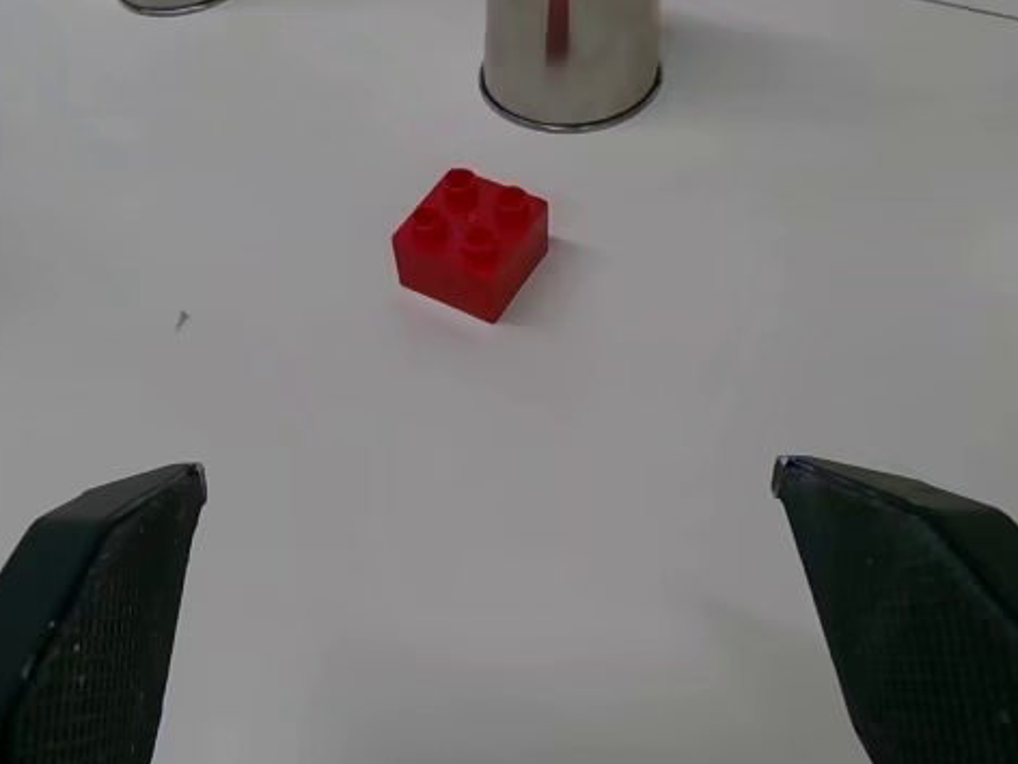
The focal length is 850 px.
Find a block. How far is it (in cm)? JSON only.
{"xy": [469, 244], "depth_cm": 21.8}
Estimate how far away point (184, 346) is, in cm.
23.5
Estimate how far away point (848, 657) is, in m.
0.09
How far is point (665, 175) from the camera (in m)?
0.25
